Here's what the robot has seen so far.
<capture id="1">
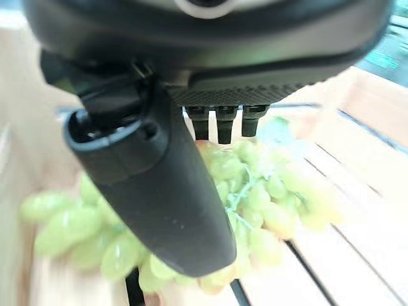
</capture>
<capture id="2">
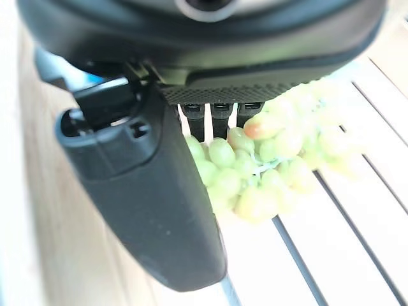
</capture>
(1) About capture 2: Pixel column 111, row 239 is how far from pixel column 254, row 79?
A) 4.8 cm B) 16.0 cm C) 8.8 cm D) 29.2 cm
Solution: B) 16.0 cm
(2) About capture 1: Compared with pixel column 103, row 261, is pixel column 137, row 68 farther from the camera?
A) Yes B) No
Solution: B) No
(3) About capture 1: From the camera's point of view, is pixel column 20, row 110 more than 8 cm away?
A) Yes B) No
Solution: A) Yes
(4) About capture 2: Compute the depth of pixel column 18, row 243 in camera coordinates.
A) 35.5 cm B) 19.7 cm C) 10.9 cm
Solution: C) 10.9 cm
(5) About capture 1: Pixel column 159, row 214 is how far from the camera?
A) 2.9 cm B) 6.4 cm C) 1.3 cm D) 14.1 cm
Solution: B) 6.4 cm
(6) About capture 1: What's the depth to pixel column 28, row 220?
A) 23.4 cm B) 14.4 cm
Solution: B) 14.4 cm
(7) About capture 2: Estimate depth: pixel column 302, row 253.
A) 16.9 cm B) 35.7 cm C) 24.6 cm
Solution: A) 16.9 cm
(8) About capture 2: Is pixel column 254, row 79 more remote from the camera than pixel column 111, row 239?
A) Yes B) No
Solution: B) No
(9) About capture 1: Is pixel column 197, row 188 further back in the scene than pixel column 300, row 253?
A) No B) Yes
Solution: A) No
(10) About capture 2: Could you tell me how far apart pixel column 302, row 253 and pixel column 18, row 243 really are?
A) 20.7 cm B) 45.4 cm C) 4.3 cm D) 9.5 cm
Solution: A) 20.7 cm
